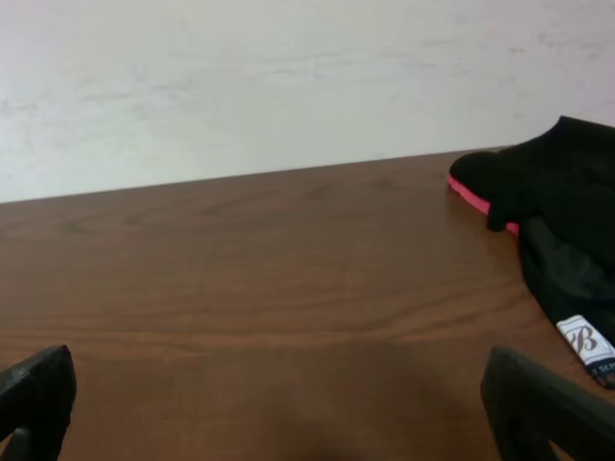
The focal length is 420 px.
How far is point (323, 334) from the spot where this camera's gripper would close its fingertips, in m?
0.240

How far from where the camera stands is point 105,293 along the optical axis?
39.8cm

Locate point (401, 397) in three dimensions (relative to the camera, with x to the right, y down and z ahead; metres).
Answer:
(0.061, 0.109, 0.277)

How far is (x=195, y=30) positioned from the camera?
1.671 ft

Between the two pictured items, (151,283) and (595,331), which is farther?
(151,283)

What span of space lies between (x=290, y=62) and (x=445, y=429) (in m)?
0.448

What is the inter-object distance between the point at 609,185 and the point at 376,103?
0.278 meters

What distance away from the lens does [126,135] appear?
0.574 meters

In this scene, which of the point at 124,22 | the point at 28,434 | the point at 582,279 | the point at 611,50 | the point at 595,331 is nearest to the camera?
the point at 28,434

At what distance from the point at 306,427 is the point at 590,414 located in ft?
0.728

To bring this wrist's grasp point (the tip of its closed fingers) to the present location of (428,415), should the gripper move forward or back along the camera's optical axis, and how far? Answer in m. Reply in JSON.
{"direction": "forward", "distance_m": 0.170}

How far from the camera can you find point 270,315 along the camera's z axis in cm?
35.3

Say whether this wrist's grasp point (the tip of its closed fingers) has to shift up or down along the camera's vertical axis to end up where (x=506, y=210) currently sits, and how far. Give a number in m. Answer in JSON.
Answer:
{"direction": "up", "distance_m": 0.054}

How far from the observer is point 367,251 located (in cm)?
41.9

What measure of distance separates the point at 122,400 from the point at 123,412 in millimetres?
11

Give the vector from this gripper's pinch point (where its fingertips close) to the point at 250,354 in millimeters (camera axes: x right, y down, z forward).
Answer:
(-37, 61, 224)

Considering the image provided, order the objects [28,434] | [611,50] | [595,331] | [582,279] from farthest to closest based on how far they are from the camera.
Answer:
1. [611,50]
2. [582,279]
3. [595,331]
4. [28,434]

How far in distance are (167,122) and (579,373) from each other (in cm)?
52.9

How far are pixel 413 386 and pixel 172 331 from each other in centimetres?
19.7

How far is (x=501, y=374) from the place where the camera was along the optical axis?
9.2cm

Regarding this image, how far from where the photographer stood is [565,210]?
1.234ft

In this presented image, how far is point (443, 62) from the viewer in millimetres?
541

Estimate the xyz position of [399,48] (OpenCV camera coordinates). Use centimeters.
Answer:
(11.4, -23.0, 52.9)

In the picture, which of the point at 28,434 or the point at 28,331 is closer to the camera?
the point at 28,434

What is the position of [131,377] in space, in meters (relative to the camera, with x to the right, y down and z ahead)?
(-0.135, 0.112, 0.308)

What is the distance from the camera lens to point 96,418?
0.918 ft

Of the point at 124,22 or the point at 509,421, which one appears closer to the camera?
the point at 509,421
